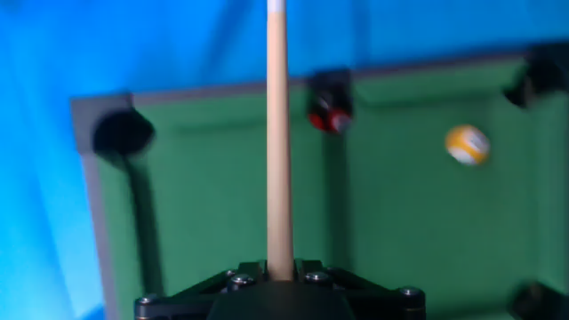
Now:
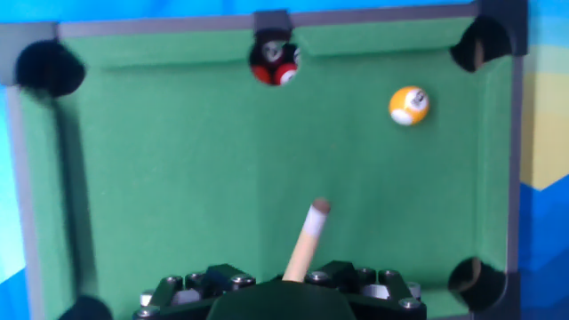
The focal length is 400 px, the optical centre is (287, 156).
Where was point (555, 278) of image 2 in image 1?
out of view
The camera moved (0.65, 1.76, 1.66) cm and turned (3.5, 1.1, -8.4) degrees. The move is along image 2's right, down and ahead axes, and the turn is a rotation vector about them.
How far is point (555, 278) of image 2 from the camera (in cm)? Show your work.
Match in image 1: out of view, so can't triangulate
Depth ≈ 38.9 cm
